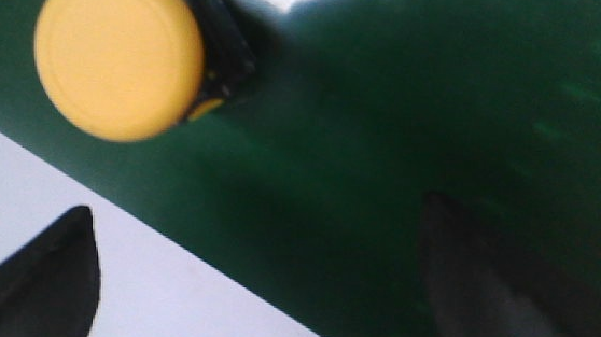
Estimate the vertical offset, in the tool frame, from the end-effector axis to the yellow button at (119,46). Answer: up: 4.1 cm
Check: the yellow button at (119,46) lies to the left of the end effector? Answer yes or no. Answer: yes
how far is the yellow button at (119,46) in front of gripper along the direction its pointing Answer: approximately 1.2 cm
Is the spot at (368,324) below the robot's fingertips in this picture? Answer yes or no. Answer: yes
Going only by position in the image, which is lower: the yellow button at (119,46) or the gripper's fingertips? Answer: the gripper's fingertips
